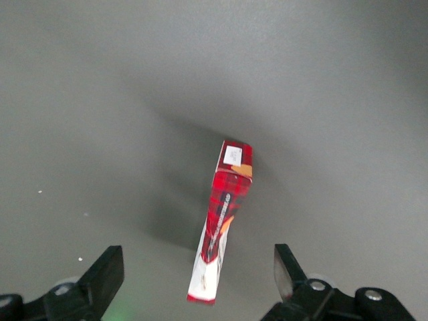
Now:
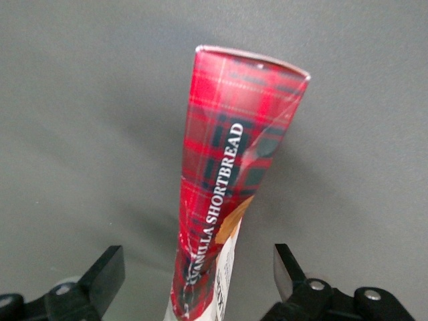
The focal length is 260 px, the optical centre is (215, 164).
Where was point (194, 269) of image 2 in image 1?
[212, 242]
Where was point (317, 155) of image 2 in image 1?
[270, 189]
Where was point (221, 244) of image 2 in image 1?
[222, 233]
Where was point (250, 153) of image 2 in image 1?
[232, 203]
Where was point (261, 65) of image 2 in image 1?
[235, 177]
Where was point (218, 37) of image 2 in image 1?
[219, 132]
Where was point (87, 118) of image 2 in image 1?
[148, 166]
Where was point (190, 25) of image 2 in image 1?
[206, 126]
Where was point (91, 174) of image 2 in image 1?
[147, 195]
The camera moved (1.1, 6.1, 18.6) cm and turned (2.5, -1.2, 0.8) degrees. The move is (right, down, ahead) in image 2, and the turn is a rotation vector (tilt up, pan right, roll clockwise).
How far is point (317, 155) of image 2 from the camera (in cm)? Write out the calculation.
In image 1: (270, 189)
Lens distortion: small
With the camera's turn undone = (270, 189) rotated by (-2.5, 1.2, -0.8) degrees = (276, 200)
Shift in y = 200 - 155 = 45 px
Pixels from centre = 200 - 164 = 36 px
Depth = (focal length × move down - pixels from centre × move ahead) / shift = (260 × 6.1 - 36 × 18.6) / 45 = (1586 - 669.6) / 45 = 916.4 / 45 = 20.4 cm
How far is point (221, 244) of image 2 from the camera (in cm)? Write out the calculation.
In image 1: (222, 233)
Lens distortion: small
With the camera's turn undone = (222, 233) rotated by (-2.5, 1.2, -0.8) degrees = (229, 245)
Shift in x = 229 - 221 = 8 px, too small to triangulate
Depth by eye ≈ 11.6 cm
